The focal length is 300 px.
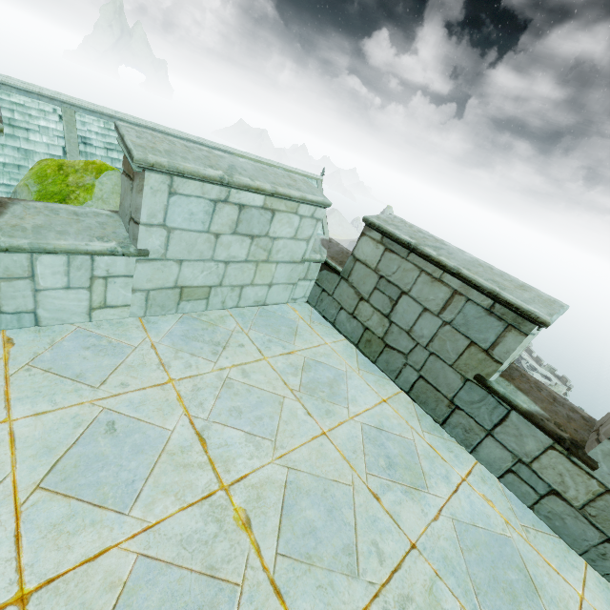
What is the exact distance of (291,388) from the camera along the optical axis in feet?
10.7

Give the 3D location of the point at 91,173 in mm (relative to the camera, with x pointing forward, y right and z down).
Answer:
(11406, -7967, -4901)

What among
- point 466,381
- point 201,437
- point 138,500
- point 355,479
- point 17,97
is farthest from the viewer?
point 17,97

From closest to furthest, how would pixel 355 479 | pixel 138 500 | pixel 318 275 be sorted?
pixel 138 500, pixel 355 479, pixel 318 275

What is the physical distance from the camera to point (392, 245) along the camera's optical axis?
3877 millimetres

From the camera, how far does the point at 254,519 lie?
6.79ft

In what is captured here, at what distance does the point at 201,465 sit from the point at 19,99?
2637cm

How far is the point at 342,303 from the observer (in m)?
4.53

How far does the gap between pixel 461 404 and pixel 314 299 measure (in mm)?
2523

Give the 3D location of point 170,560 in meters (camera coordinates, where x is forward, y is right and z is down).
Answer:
(1.74, -0.77, 1.46)

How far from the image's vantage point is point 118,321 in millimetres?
3168

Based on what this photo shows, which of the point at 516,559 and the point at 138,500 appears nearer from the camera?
the point at 138,500

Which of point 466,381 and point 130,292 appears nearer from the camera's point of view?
point 130,292

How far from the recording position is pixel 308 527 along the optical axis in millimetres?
2150

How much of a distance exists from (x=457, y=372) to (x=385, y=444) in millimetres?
1168

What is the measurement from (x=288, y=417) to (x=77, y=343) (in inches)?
80.1

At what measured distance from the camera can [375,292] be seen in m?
4.12

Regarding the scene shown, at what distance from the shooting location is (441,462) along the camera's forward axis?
313 cm

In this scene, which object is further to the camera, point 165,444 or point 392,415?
point 392,415

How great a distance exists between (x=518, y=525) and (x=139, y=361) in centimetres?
382

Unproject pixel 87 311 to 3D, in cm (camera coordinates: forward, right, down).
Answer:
(295, -210, 6)

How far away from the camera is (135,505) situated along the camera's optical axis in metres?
1.90

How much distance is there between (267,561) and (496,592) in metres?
1.75
